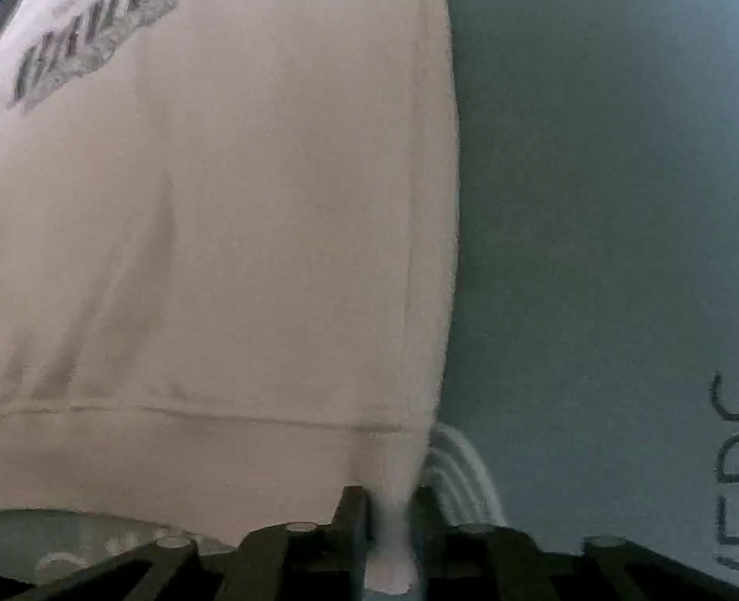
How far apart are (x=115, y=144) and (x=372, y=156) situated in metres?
0.156

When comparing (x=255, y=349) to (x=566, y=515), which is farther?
(x=255, y=349)

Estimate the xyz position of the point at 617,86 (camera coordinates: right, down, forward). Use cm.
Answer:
(7.8, -7.0, 16.6)

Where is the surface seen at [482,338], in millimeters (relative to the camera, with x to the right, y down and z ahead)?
(32, 11, 164)

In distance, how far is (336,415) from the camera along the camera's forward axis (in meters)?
0.168

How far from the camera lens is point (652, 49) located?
16.4 cm

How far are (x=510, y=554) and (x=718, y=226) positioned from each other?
0.113 m

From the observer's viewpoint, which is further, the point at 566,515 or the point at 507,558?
the point at 566,515

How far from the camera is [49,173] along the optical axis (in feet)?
0.987

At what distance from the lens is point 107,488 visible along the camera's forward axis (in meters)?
0.201

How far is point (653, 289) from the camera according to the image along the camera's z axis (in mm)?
146

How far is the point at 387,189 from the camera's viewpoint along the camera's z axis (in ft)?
0.605

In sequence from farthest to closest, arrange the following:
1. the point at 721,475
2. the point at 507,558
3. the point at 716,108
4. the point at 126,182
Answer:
1. the point at 126,182
2. the point at 716,108
3. the point at 721,475
4. the point at 507,558

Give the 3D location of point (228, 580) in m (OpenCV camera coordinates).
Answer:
(-0.021, 0.040, 0.075)

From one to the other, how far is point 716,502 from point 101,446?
0.692 feet

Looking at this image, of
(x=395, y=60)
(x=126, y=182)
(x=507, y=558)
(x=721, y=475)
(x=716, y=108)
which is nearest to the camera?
(x=507, y=558)

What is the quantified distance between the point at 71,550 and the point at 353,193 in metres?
0.183

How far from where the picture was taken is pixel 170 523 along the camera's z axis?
0.187 metres

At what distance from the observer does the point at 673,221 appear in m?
0.148

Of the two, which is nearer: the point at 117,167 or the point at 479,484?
the point at 479,484

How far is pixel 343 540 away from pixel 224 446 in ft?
0.316

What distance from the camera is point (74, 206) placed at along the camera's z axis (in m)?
0.270

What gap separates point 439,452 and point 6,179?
339 millimetres
